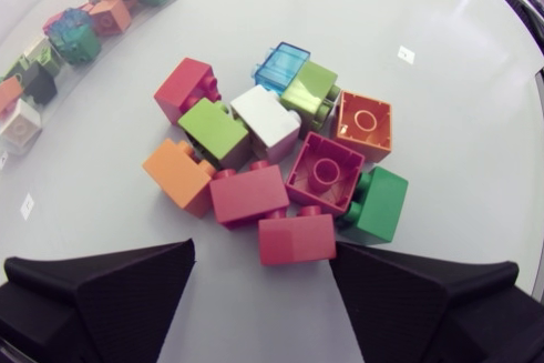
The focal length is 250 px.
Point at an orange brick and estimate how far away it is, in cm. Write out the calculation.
Location: (181, 175)
Edges: (168, 195), (198, 162)
Apparent size = sqrt((198 - 168)**2 + (195 - 162)**2) = 45 px
Physical size ~ 2.0 cm
Distance = focal length * physical size / apparent size = 250 * 2.0 / 45 = 11.1 cm
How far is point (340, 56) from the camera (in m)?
0.166
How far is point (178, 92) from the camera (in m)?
0.122
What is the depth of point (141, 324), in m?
0.061
